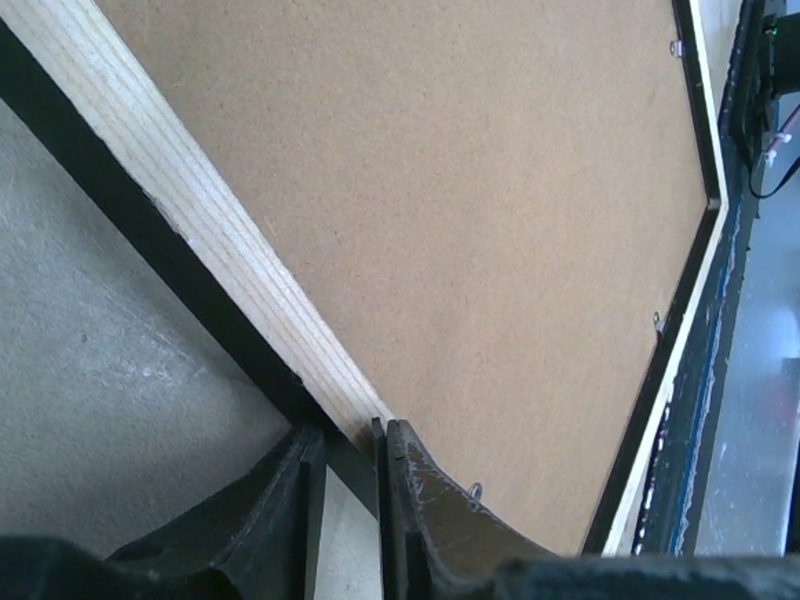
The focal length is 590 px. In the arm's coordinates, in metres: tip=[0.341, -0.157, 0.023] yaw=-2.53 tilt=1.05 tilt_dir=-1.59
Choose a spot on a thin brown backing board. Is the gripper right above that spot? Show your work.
Thin brown backing board: pixel (449, 143)
Spot straight below the gripper: (352, 435)
Error right in the picture: about 0.047 m
Error up in the picture: about 0.083 m
Picture right, in the arm's axes = (cos(yaw), sin(yaw)) = (cos(-2.53), sin(-2.53)) = (-0.819, -0.574)
Picture up, in the arm's axes = (-sin(yaw), cos(yaw)) = (0.574, -0.819)
Move = error right * picture right + error up * picture up = 0.047 * (-0.819, -0.574) + 0.083 * (0.574, -0.819) = (0.009, -0.095) m
New position = tip + move = (0.341, -0.157) + (0.009, -0.095) = (0.350, -0.252) m
Length of the move = sqrt(0.009^2 + (-0.095)^2) = 0.095 m
Lined up (within 0.02 m)? 0.095 >= 0.02, so no
